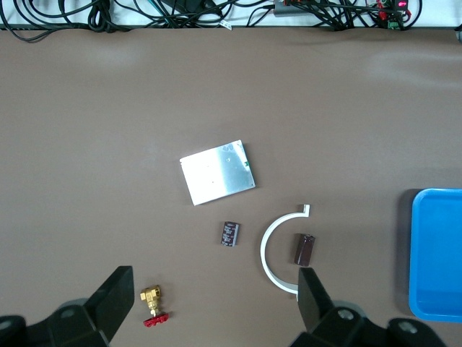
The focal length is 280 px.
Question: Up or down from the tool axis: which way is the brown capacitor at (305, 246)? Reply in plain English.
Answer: For pointing at the brown capacitor at (305, 246), the required vertical shift in the tool frame is down.

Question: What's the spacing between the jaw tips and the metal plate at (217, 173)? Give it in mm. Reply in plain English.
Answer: Distance from the claw tips to the metal plate at (217, 173) is estimated at 406 millimetres.

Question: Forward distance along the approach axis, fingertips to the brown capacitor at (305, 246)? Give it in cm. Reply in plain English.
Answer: The approach-axis offset between the TCP and the brown capacitor at (305, 246) is 39.3 centimetres.

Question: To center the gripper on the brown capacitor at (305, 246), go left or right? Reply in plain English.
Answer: Relative to the end effector, the brown capacitor at (305, 246) falls on the right.

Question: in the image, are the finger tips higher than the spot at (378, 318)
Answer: Yes.

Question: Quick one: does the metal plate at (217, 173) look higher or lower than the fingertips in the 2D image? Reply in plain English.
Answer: In the 2D image, the metal plate at (217, 173) appears higher than the fingertips.

